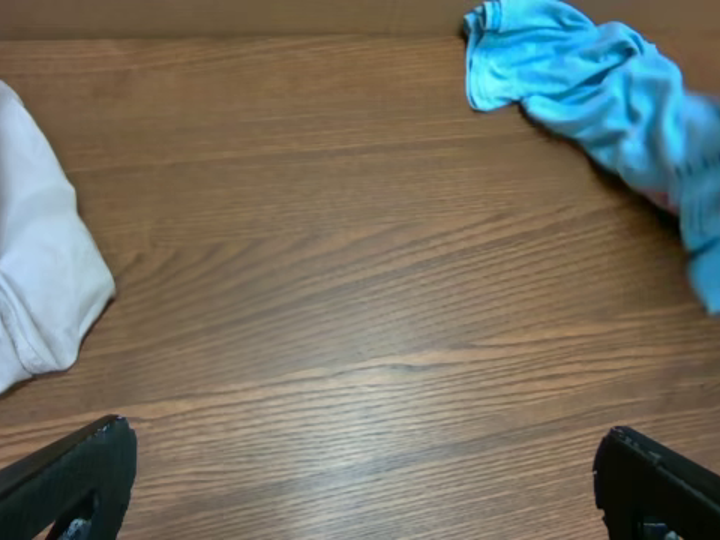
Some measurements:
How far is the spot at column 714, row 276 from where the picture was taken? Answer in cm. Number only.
41.2

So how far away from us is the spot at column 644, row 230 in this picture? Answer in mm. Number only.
484

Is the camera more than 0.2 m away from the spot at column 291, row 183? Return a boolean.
True

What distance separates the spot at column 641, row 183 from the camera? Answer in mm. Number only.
474

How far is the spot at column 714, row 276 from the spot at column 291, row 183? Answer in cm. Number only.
38.1

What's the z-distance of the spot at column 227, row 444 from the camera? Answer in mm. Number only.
339

